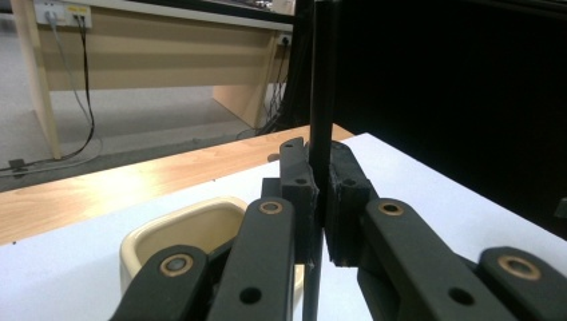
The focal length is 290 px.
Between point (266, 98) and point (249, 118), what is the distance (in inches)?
8.86

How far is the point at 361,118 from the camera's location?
4.478ft

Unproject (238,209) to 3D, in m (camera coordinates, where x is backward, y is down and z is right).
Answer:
(-0.192, 0.032, -0.030)

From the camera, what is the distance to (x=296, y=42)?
1480mm

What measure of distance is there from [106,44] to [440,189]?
1401mm

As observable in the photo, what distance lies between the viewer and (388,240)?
63 mm

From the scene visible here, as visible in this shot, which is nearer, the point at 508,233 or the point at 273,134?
the point at 508,233

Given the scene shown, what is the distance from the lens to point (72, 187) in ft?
1.121

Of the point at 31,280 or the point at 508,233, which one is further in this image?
the point at 508,233

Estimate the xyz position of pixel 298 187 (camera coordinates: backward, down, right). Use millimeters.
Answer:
(-80, 7, 4)

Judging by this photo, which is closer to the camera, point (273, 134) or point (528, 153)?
point (273, 134)

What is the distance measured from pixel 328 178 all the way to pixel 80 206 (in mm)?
336

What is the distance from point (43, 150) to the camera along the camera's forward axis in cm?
144.0

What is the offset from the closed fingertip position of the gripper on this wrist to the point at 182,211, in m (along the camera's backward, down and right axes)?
(-0.064, 0.029, -0.071)

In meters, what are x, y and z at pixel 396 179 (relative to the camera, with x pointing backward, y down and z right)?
(-0.502, 0.033, 0.196)

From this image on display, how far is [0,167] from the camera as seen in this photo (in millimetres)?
1286

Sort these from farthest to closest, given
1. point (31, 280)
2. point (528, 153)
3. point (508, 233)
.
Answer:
point (528, 153) > point (508, 233) > point (31, 280)

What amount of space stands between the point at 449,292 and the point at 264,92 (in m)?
2.013

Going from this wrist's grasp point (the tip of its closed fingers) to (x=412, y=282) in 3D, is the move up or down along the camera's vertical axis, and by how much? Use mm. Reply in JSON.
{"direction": "down", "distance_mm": 20}

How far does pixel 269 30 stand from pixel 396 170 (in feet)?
5.021

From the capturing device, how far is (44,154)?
1419 millimetres

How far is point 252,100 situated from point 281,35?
48.7 centimetres

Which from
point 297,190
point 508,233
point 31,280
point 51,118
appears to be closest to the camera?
point 297,190

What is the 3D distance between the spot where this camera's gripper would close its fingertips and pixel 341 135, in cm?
55.1

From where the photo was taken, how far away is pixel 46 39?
111.2 cm

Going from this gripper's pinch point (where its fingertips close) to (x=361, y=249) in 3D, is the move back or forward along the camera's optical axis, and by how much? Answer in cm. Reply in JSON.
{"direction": "back", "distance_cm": 3.0}

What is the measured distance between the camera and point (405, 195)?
46.4cm
